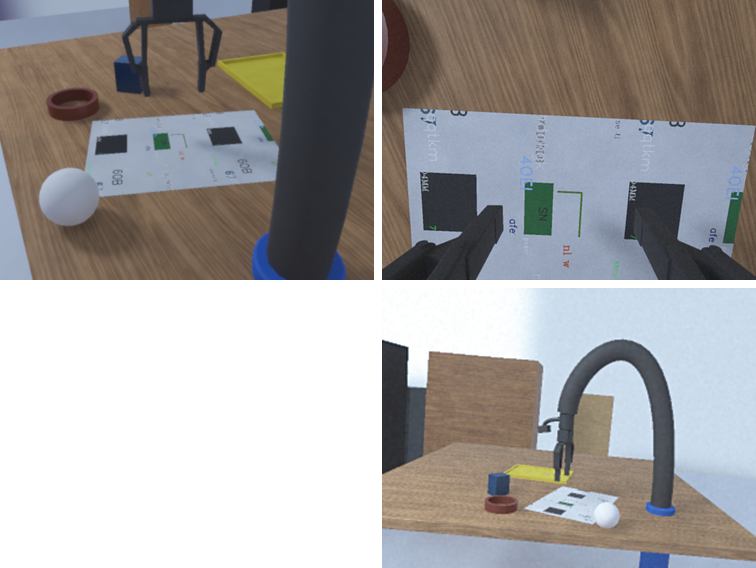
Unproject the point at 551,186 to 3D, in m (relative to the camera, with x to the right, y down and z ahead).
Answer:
(-0.016, 0.041, 0.216)

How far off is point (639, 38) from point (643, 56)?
1.5cm

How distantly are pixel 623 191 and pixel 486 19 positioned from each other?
0.596ft

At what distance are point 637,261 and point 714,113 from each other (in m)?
0.150

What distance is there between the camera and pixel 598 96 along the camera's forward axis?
20.3 centimetres

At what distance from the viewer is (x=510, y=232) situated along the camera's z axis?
0.734 feet

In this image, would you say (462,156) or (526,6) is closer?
(526,6)

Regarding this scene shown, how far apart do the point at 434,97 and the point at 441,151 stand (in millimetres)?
46

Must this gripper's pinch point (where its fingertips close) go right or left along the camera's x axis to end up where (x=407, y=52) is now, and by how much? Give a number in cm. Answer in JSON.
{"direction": "left", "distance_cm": 12.8}

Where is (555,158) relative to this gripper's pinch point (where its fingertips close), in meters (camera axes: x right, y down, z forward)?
(-0.012, -0.031, 0.067)

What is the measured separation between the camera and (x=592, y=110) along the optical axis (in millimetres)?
205

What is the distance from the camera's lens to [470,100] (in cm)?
20.3

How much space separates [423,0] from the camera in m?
0.189

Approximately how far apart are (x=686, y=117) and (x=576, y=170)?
0.104 meters

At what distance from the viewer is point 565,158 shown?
21.2 cm

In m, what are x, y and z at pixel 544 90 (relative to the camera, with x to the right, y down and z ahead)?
(-0.020, -0.041, 0.202)

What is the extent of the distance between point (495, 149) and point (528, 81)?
0.065 meters

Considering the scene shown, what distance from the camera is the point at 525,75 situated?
0.200 meters

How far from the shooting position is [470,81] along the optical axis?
0.200 metres

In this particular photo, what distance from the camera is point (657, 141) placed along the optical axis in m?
0.209

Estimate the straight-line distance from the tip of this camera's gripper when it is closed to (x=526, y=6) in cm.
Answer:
16.1

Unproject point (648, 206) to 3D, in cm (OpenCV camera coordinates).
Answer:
(7.2, 6.0, 22.0)
